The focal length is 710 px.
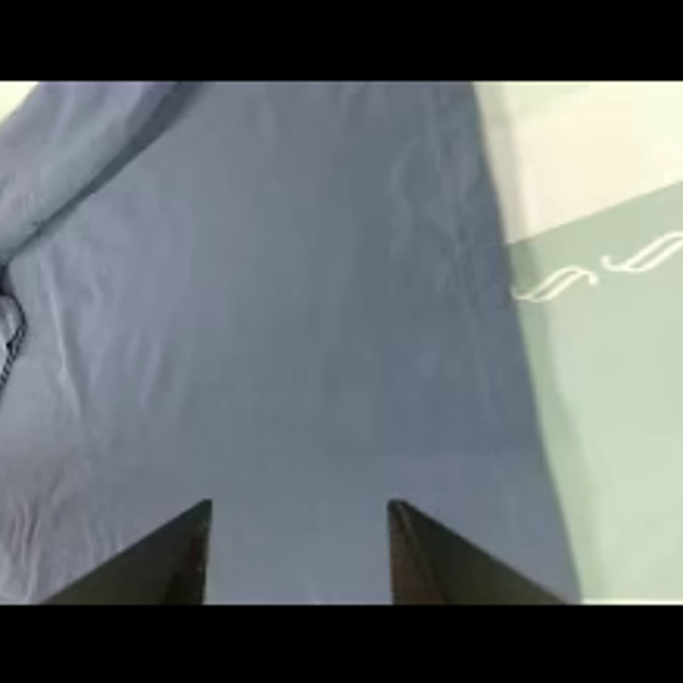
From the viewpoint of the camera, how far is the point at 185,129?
1.259 ft

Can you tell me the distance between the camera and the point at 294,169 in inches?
13.24

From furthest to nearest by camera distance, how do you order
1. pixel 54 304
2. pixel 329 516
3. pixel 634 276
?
pixel 54 304 > pixel 329 516 > pixel 634 276

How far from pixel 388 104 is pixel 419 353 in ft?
0.342

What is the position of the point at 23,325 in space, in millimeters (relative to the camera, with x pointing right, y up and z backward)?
(-240, 12, -526)

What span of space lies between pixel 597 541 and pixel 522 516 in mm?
29

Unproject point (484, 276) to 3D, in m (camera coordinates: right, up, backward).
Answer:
(0.056, 0.025, -0.285)

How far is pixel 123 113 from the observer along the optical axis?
41.5 centimetres

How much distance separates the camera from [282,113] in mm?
339

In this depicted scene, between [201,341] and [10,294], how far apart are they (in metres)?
0.223

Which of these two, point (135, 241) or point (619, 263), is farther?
point (135, 241)

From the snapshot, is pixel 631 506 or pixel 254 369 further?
pixel 254 369

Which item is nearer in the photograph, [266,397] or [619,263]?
[619,263]

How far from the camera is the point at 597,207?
258mm

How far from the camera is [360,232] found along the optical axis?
318mm

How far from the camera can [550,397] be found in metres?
0.276

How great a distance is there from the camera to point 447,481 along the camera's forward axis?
12.14 inches

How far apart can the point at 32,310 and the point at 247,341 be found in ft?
0.765

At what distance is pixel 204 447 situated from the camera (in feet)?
1.342

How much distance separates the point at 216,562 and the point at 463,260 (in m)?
0.237

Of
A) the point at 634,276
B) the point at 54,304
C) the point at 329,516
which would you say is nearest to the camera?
the point at 634,276

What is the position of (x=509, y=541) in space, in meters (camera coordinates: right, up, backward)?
(0.069, -0.082, -0.293)

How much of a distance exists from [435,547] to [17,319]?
0.445 meters
